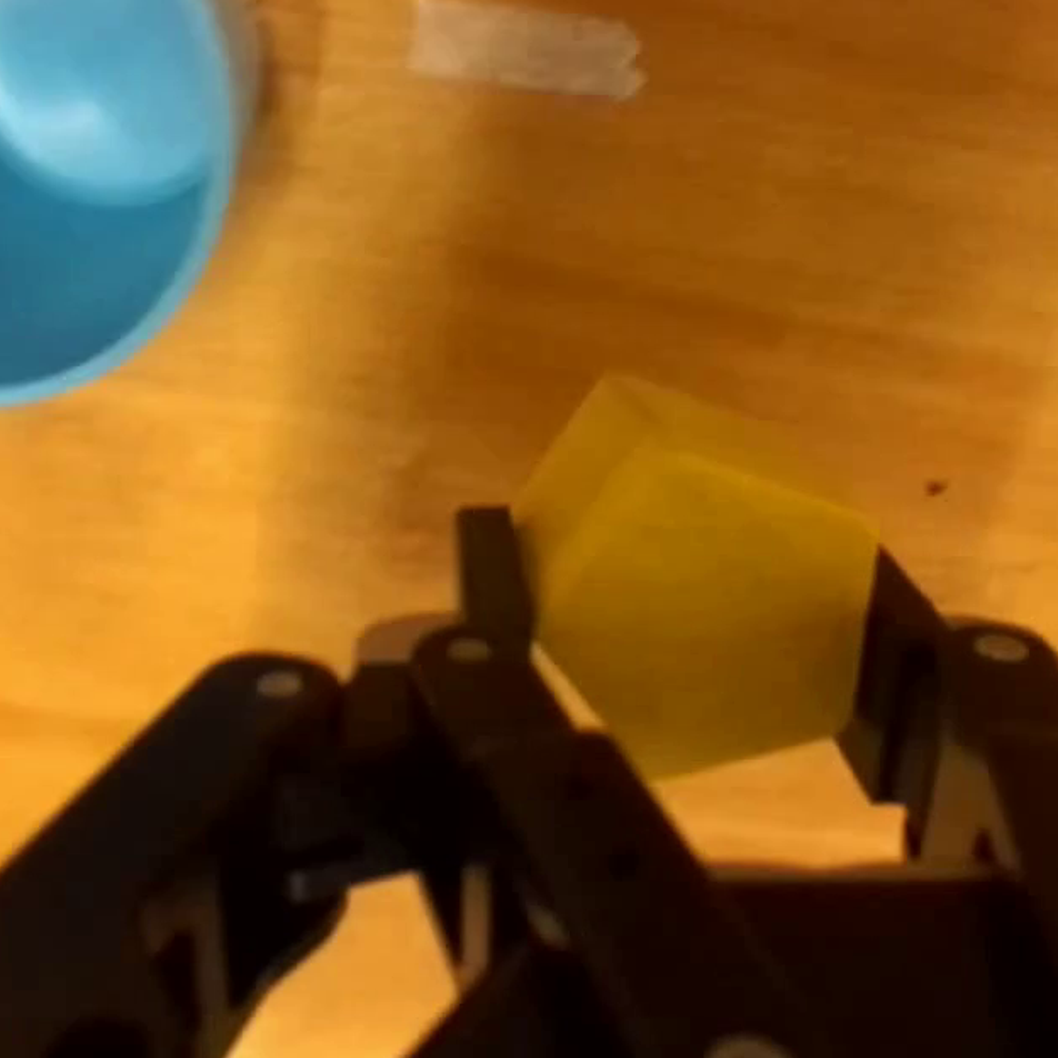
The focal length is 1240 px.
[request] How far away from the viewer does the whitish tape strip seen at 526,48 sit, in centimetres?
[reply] Maybe 22.7 centimetres.
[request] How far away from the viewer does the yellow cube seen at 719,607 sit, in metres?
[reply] It's roughly 0.142 metres from the lens.
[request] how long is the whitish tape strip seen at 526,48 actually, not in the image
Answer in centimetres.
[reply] My estimate is 4.1 centimetres.
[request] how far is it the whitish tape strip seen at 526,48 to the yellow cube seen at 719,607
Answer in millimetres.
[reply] Close to 128 millimetres.
